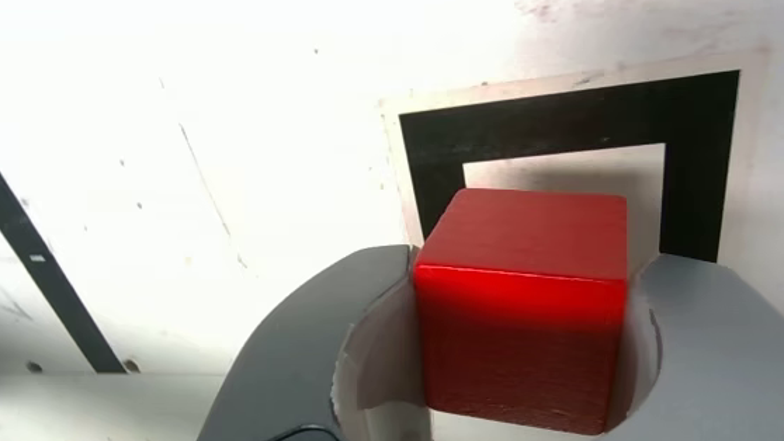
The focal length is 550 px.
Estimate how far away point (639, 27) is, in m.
0.15
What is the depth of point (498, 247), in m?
0.11
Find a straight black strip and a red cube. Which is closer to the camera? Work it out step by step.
Straight black strip: at (31, 259), depth ≈ 24.6 cm
Red cube: at (521, 304), depth ≈ 10.5 cm
Compare the depths: 10.5 < 24.6
Closer: red cube
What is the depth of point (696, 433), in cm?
6.5
